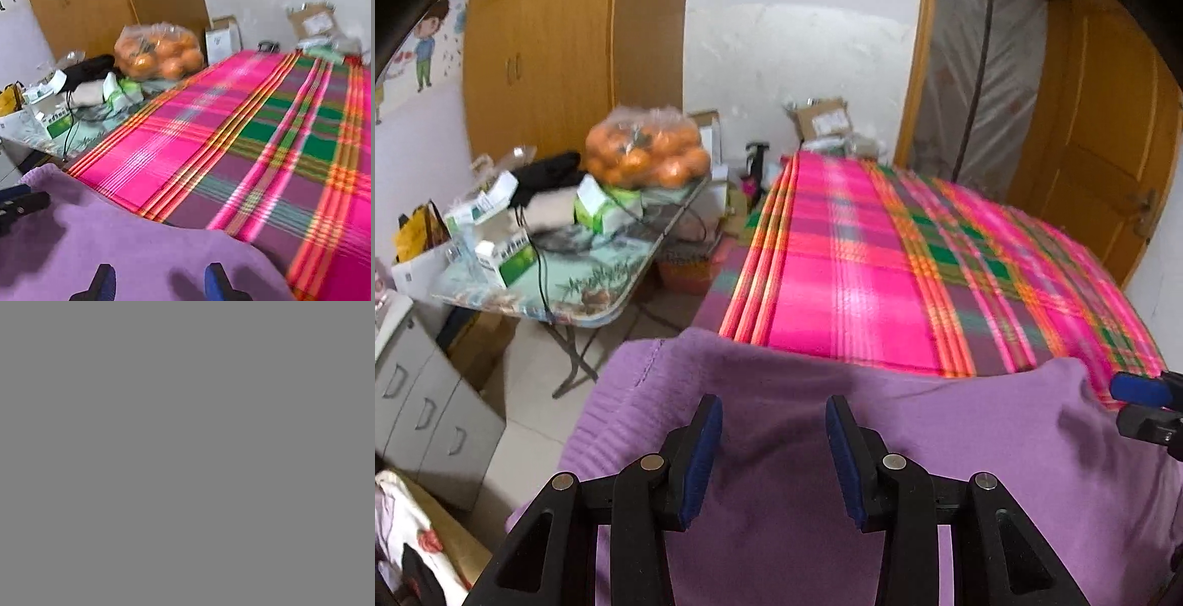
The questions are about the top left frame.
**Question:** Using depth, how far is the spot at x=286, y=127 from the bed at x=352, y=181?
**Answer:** About 4.2 inches.

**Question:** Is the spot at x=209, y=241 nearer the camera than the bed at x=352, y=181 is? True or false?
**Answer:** True.

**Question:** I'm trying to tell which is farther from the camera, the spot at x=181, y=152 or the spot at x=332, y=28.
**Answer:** The spot at x=332, y=28.

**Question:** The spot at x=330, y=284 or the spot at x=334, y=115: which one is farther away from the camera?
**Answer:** The spot at x=334, y=115.

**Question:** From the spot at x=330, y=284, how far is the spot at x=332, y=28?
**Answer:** About 44.1 inches.

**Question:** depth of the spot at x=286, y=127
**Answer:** About 11.5 inches.

